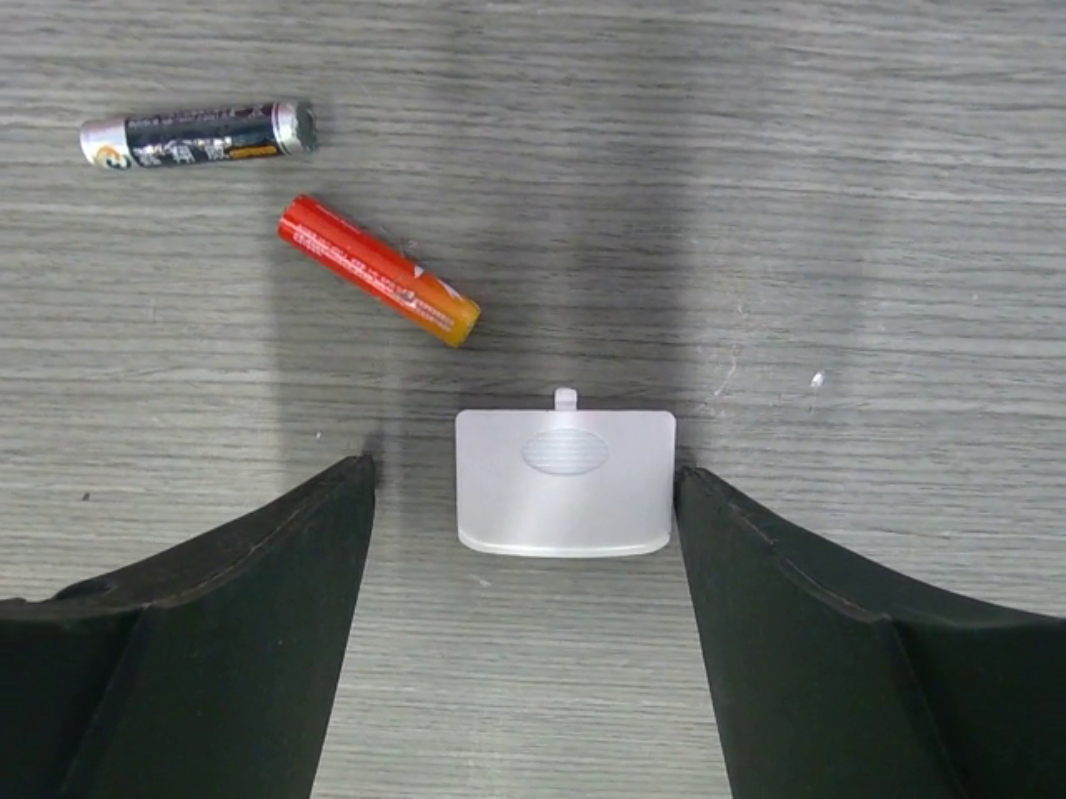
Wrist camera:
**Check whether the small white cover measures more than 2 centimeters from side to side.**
Yep

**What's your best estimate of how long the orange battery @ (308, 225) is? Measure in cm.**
Around 4.2 centimeters

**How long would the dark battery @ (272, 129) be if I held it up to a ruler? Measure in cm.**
Around 4.3 centimeters

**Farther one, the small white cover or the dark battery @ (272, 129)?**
The small white cover

